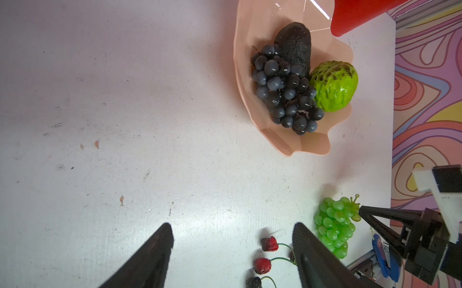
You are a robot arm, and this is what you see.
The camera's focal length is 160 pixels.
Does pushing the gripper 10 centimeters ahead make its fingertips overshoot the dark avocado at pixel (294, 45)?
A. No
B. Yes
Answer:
A. No
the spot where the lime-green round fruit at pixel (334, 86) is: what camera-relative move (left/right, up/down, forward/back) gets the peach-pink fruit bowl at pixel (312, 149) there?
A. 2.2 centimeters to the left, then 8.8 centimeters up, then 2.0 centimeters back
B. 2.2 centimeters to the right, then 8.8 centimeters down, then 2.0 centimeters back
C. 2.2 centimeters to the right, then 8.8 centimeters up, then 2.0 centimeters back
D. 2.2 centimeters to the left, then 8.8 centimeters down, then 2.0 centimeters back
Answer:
C. 2.2 centimeters to the right, then 8.8 centimeters up, then 2.0 centimeters back
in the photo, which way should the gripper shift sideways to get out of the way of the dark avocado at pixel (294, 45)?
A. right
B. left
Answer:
B. left
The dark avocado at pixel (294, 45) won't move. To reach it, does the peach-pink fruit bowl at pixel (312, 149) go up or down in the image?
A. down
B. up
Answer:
B. up
